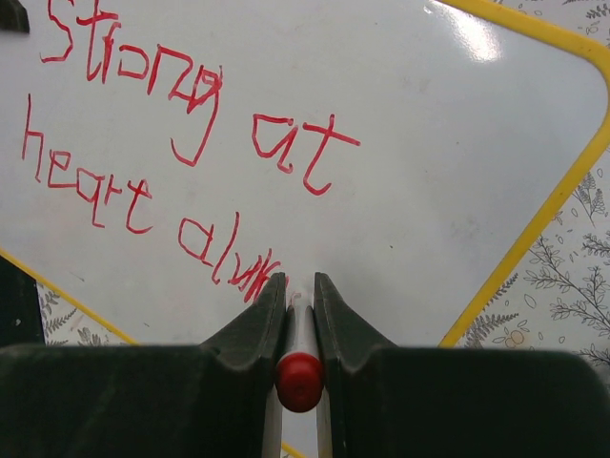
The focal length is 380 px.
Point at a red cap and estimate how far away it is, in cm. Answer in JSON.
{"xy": [299, 372], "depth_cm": 7.8}
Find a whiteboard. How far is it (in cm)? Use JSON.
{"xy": [374, 156], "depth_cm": 17.5}
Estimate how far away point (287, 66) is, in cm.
17.8
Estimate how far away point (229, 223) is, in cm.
21.8
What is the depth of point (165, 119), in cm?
21.1
